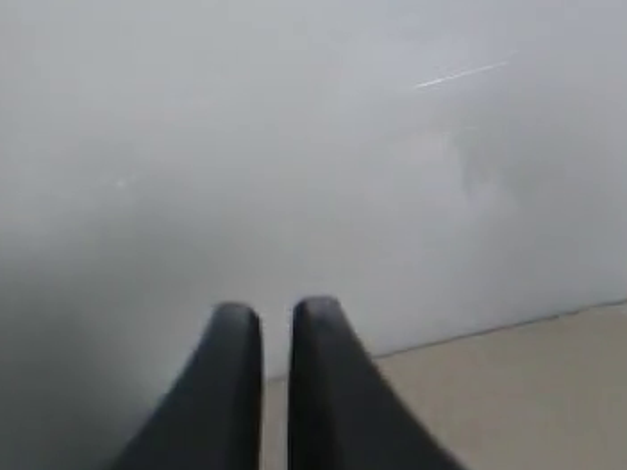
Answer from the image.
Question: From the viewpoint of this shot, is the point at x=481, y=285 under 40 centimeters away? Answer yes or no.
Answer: no

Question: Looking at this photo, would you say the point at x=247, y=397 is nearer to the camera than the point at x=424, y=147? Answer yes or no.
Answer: yes

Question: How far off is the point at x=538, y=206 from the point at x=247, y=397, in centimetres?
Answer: 56.8 centimeters

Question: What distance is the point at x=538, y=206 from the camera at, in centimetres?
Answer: 63.9 centimeters

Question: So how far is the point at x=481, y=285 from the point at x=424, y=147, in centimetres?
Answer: 11.5 centimeters

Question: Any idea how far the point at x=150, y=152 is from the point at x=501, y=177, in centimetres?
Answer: 25.5 centimeters

